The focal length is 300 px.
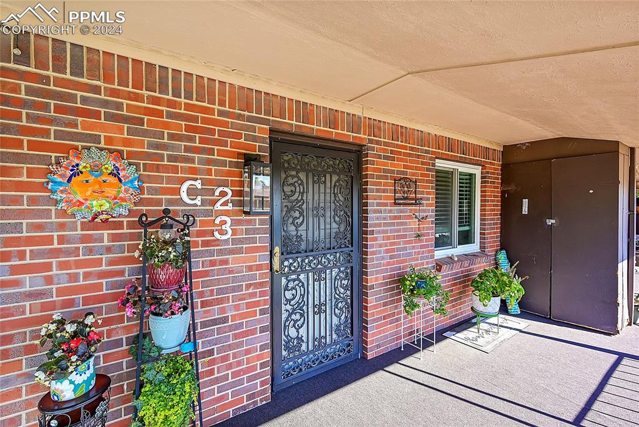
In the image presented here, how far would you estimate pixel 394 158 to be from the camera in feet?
10.6

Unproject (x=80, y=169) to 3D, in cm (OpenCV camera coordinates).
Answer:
(-132, -24, 164)

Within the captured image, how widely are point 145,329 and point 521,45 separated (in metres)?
2.78

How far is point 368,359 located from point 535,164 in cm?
355

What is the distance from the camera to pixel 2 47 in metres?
1.47

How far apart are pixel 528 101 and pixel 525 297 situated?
3051mm

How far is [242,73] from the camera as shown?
7.04 feet

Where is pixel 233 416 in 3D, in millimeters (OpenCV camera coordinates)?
(-644, 1521, 2240)

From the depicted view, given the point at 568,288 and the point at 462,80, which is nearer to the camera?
the point at 462,80

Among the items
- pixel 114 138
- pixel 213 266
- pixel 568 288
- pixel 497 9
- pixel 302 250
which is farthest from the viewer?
pixel 568 288

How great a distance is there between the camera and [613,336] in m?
3.57

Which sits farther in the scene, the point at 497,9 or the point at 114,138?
the point at 114,138

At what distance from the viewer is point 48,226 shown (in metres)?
1.58

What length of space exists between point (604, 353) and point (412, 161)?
286cm

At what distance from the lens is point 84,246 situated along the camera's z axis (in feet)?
5.51

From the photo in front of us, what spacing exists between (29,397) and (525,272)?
5.30 m

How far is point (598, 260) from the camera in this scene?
3.69 metres

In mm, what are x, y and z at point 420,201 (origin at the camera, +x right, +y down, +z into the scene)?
(1180, -134, 3473)

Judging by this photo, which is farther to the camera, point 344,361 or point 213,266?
point 344,361

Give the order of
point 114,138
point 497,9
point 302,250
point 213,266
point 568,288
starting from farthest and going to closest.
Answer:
1. point 568,288
2. point 302,250
3. point 213,266
4. point 114,138
5. point 497,9

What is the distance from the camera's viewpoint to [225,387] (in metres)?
2.20

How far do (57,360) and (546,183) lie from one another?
17.2 ft

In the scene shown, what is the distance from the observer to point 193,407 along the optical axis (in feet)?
6.19
